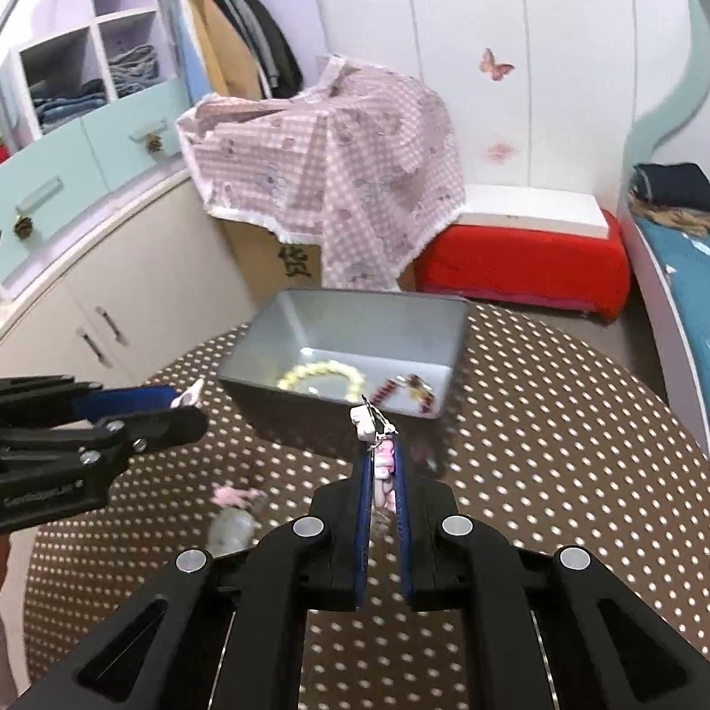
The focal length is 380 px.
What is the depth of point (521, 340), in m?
0.30
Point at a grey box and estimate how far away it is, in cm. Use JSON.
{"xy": [388, 335], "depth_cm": 28.1}
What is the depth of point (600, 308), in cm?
119.5
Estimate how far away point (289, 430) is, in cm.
24.0
